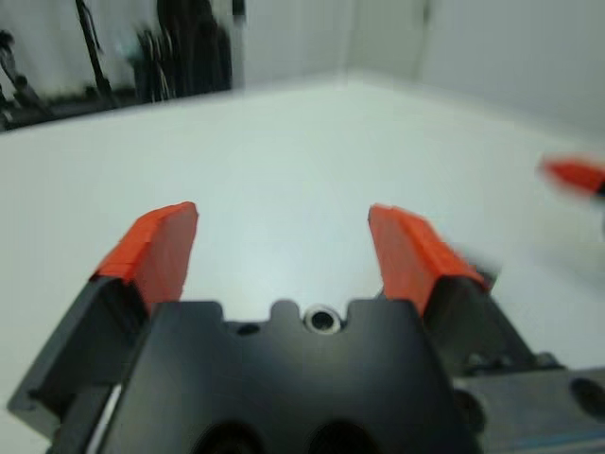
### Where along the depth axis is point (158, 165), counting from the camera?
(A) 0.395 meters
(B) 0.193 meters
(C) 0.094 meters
A

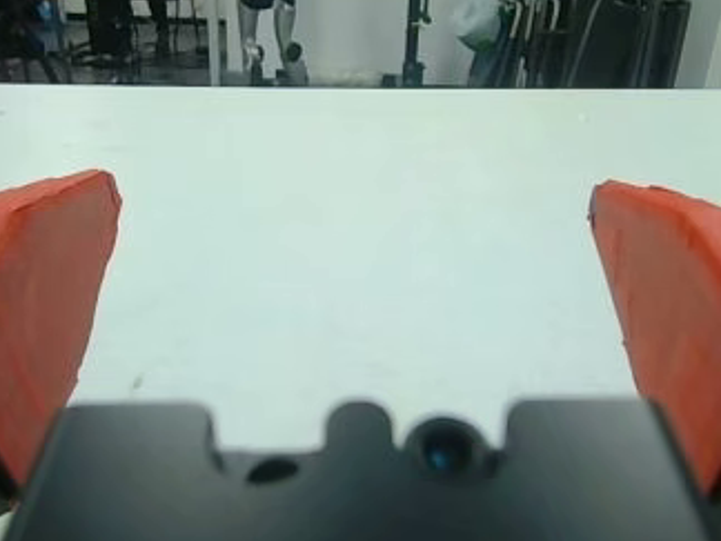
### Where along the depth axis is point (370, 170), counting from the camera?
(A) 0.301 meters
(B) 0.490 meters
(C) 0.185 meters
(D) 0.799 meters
B

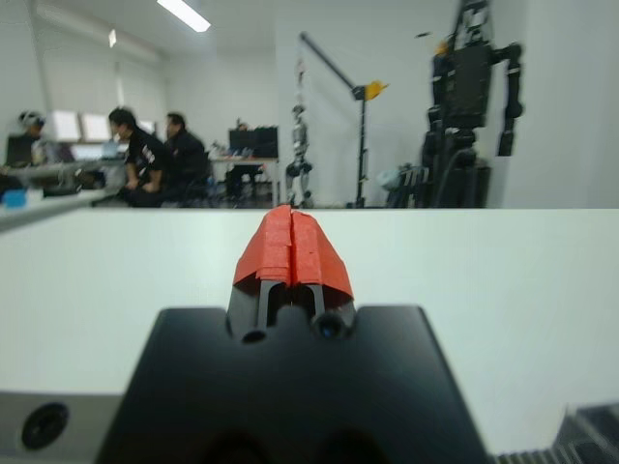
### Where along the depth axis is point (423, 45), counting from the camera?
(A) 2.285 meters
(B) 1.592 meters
A

